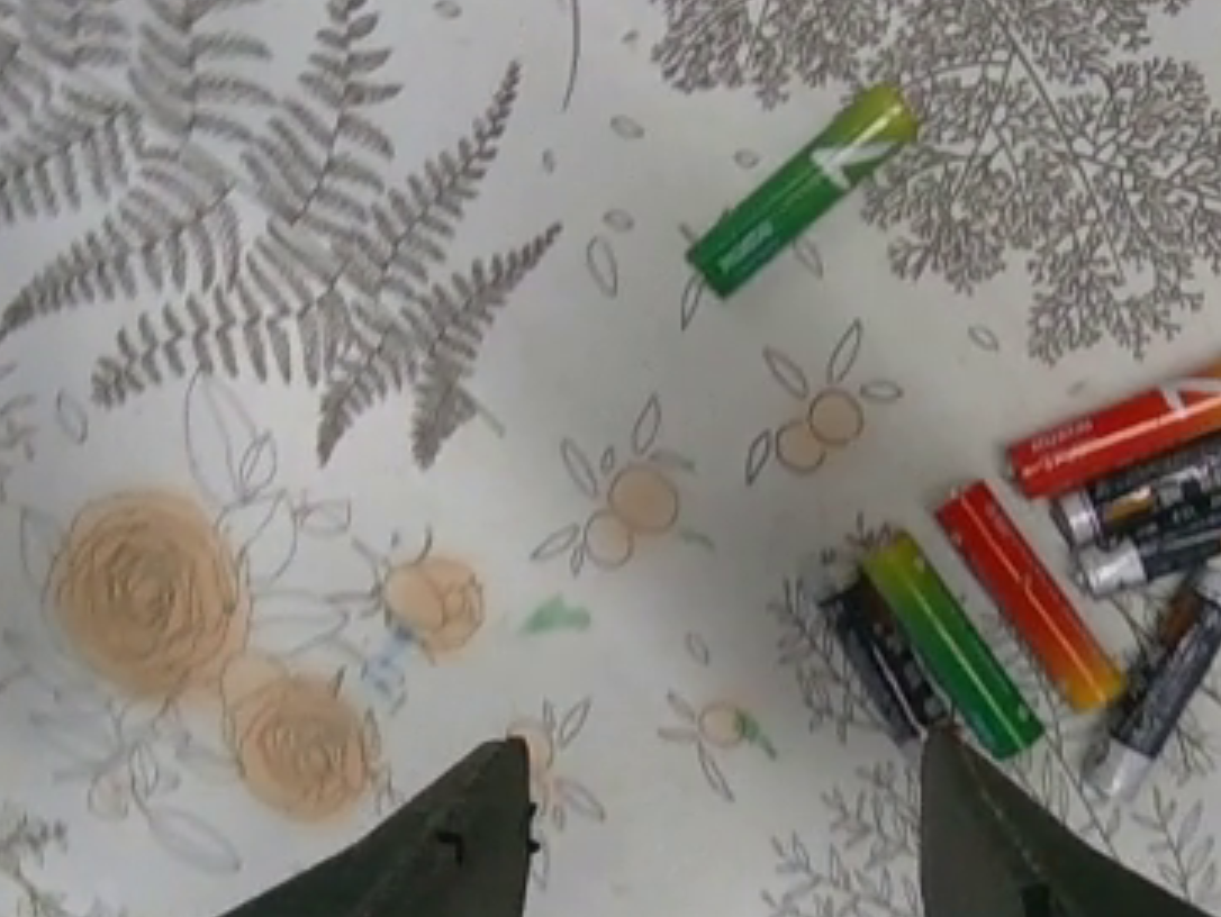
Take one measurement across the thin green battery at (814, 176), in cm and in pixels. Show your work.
Physical size ≈ 4.3 cm
Edge pixels: (699, 275), (904, 101)
Apparent size = sqrt((904 - 699)^2 + (275 - 101)^2) = 269 px
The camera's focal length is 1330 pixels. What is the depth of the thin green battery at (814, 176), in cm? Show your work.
Depth = focal length * physical size / apparent size = 1330 * 4.3 / 269 = 21.3 cm
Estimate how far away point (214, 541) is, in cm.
24.7
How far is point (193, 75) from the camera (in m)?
0.234
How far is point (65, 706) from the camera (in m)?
0.256
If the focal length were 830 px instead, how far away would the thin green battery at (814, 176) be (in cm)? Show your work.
Depth = focal length * physical size / apparent size = 830 * 4.3 / 269 = 13.3 cm
